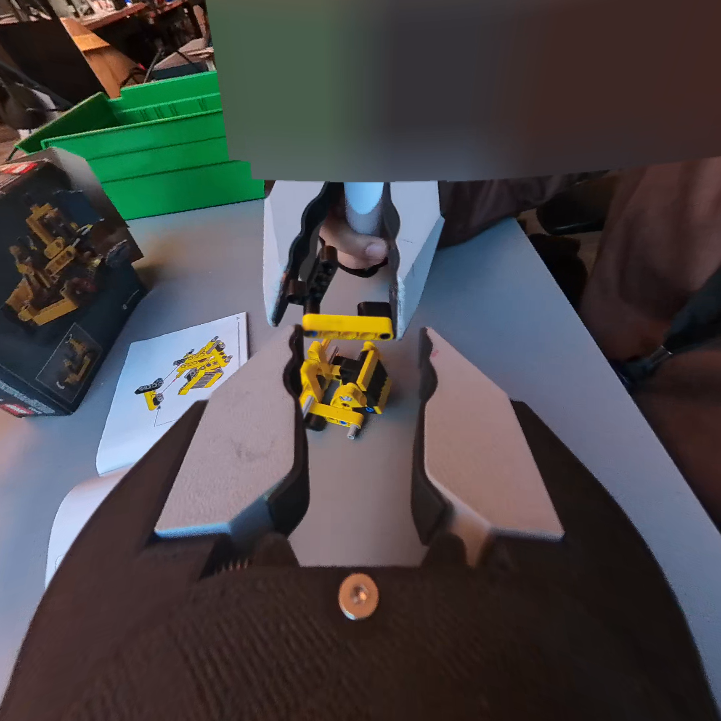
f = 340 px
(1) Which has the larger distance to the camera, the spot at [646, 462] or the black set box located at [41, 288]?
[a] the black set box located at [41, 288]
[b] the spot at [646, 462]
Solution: a
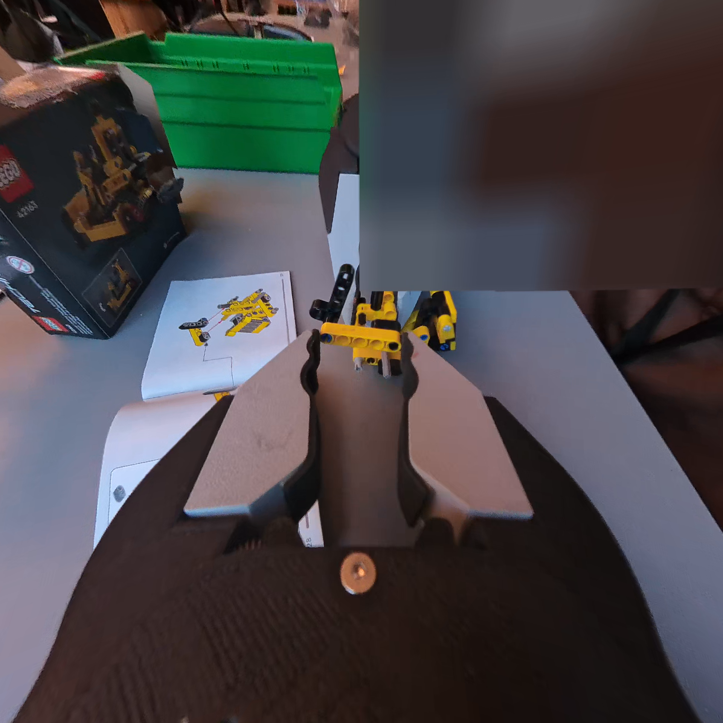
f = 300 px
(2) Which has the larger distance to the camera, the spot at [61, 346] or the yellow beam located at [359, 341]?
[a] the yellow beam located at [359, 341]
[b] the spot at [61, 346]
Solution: b
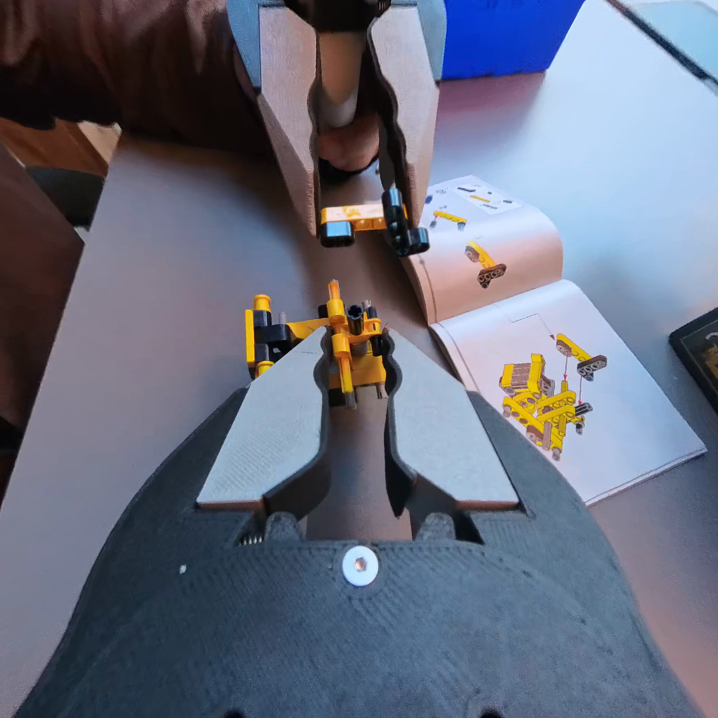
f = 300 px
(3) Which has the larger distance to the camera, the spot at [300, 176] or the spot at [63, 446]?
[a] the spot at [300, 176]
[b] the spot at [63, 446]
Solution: b
